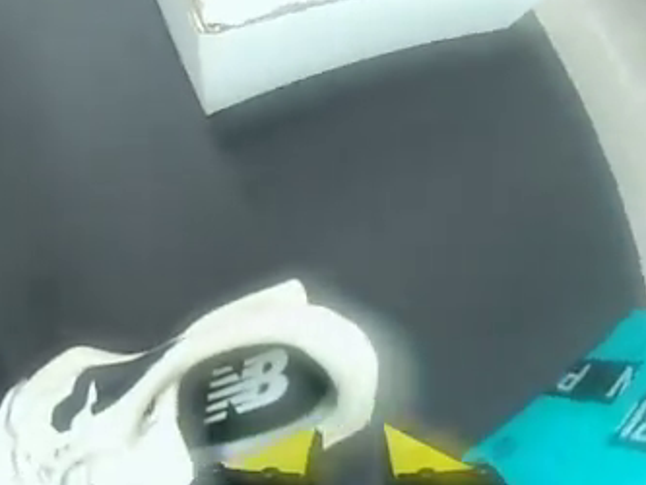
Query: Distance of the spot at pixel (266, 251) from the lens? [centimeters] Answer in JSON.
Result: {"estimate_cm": 26.8}
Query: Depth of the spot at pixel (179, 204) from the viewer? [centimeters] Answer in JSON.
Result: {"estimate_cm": 25.8}
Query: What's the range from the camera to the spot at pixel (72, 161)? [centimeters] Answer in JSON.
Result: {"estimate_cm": 24.5}
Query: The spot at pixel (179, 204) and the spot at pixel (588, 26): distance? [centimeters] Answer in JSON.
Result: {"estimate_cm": 199.9}
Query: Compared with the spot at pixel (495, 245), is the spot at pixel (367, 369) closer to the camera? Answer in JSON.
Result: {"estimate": true}
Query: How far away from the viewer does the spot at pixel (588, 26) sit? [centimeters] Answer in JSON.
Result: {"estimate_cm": 140.7}
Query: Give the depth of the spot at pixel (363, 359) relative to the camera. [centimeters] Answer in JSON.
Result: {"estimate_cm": 16.8}
